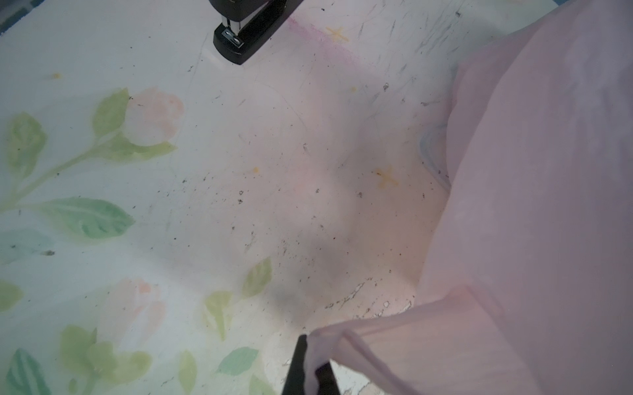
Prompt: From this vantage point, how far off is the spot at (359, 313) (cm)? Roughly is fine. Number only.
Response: 18

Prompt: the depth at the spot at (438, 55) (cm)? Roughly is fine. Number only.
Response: 23

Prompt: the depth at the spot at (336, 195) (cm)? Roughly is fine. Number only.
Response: 19

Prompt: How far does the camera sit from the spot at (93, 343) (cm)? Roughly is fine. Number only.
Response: 14

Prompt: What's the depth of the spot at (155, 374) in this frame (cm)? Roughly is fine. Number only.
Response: 14

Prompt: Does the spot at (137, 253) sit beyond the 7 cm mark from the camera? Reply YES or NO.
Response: YES

